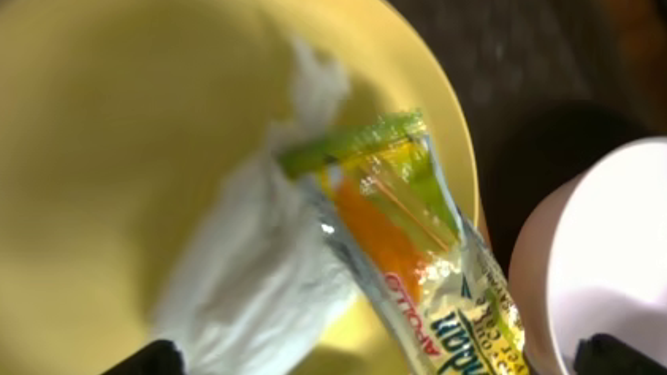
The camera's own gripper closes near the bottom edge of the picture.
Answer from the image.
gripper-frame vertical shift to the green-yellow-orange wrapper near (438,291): 0.039 meters down
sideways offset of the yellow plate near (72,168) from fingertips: 0.106 meters to the left
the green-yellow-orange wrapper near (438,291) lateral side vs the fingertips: Right
